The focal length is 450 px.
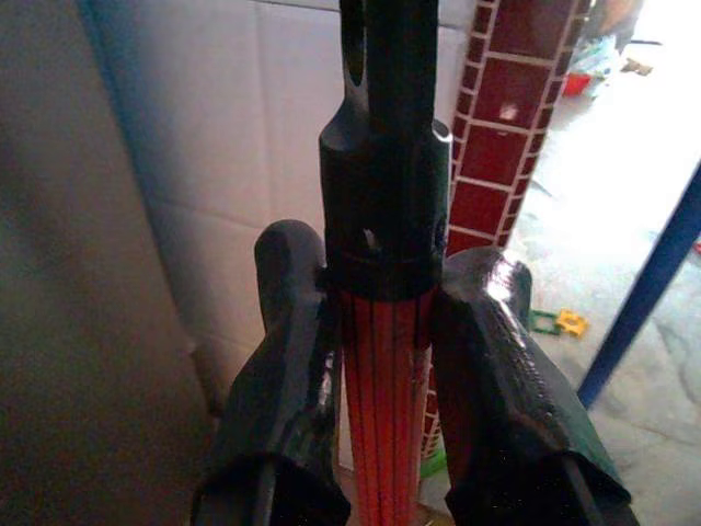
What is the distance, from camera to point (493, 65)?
1.019 ft

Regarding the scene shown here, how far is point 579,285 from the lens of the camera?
116.8 cm

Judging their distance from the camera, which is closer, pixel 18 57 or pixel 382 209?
pixel 382 209

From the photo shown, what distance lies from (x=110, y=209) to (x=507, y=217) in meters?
0.341

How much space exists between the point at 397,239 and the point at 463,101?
0.292 m

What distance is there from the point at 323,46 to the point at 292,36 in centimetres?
2.7

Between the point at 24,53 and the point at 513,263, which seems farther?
the point at 24,53

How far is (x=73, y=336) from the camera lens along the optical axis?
1.231 ft

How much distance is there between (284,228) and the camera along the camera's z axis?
0.356 feet

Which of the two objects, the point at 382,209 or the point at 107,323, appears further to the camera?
the point at 107,323

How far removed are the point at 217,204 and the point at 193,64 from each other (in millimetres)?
152

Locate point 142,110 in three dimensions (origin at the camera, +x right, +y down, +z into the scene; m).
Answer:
(-0.219, -0.157, 0.459)

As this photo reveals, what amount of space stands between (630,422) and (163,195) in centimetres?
93.6

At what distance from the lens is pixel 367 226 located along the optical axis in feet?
0.253

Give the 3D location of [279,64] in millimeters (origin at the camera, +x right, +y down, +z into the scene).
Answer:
(-63, -166, 373)

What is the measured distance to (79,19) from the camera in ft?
1.029

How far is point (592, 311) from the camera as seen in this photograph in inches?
43.16

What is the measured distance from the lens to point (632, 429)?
868mm

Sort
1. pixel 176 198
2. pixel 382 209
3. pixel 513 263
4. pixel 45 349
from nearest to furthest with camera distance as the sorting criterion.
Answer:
pixel 382 209
pixel 513 263
pixel 45 349
pixel 176 198

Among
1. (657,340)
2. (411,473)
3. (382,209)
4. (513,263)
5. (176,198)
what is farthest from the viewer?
(657,340)

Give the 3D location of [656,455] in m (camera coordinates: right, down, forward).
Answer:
(0.565, 0.362, 0.832)

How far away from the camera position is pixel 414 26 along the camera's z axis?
61 mm

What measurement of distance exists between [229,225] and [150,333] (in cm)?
14.6
